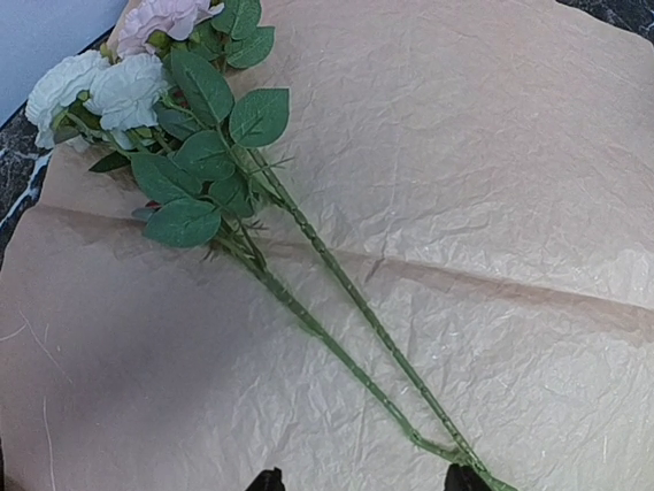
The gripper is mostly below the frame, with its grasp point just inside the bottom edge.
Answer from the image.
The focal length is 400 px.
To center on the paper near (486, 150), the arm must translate right.
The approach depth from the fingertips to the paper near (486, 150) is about 20.1 centimetres.
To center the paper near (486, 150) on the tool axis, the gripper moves 8.4 centimetres right and 6.5 centimetres up.
